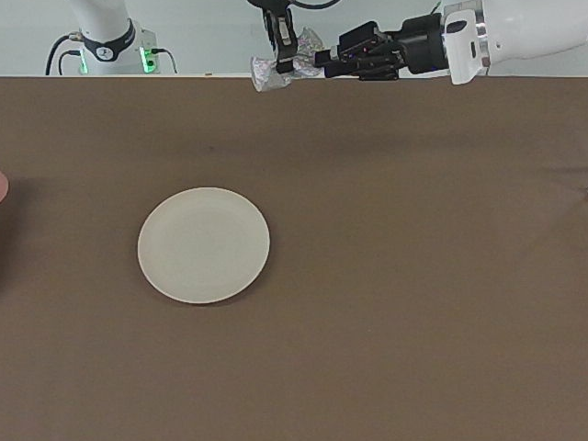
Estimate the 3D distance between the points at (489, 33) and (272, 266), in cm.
51.0
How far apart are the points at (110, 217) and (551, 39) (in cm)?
76.4
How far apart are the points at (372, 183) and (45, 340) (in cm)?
63.1
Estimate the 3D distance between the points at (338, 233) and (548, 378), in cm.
40.3
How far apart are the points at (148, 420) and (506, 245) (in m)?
0.665
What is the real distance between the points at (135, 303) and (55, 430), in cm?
21.4
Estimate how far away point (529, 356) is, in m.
0.892
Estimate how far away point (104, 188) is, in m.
1.066
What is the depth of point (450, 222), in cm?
103.6
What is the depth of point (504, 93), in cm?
122.3
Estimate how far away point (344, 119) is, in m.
1.175
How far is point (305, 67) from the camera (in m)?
0.798
